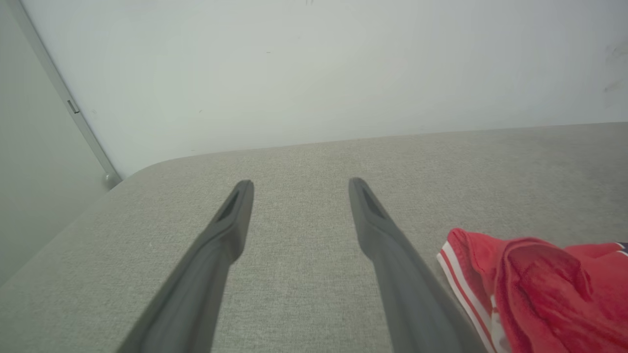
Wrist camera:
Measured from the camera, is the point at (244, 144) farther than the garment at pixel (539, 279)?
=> Yes.
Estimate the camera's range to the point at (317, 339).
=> I'd estimate 17.7 centimeters.
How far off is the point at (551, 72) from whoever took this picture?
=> 54.2 centimeters from the camera.
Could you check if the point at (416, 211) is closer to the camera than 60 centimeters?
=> Yes.
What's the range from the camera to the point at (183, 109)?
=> About 63.2 centimeters from the camera.
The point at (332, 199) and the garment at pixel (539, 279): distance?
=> About 19.9 centimeters.
